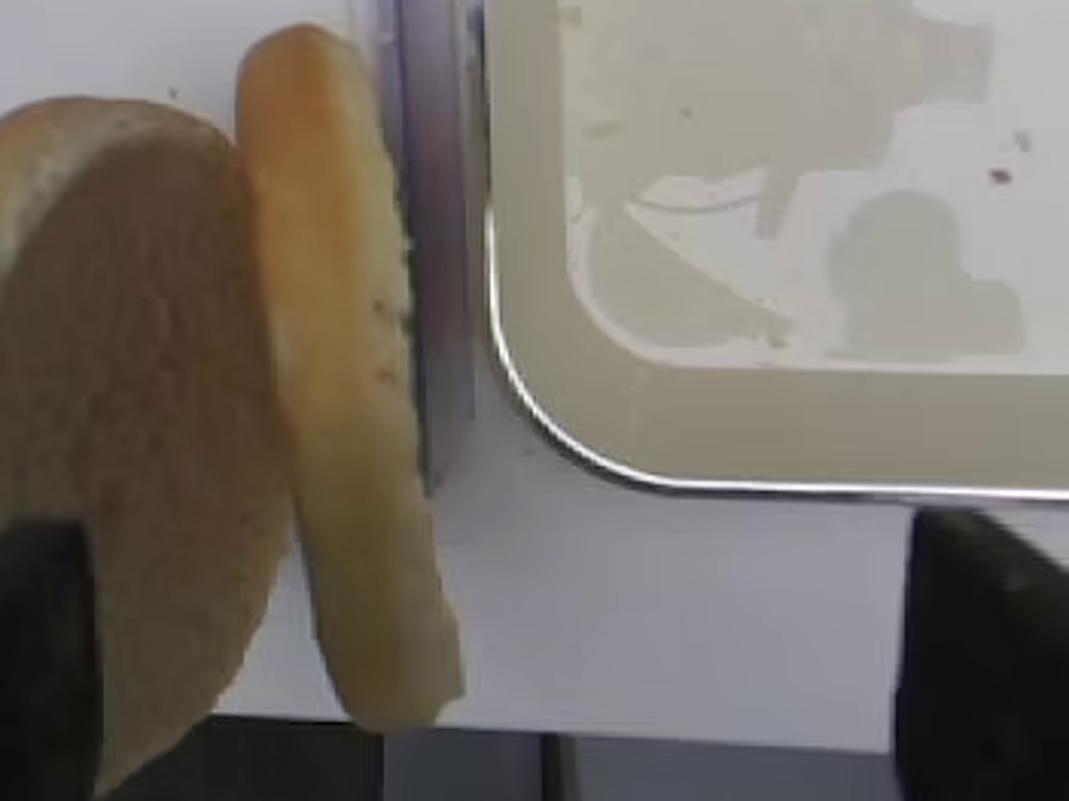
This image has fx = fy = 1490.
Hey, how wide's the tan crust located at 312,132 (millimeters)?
I'd put it at 14 mm.
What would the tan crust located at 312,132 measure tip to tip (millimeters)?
85 mm, roughly.
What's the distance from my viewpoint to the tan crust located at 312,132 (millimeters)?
I'd say 168 mm.
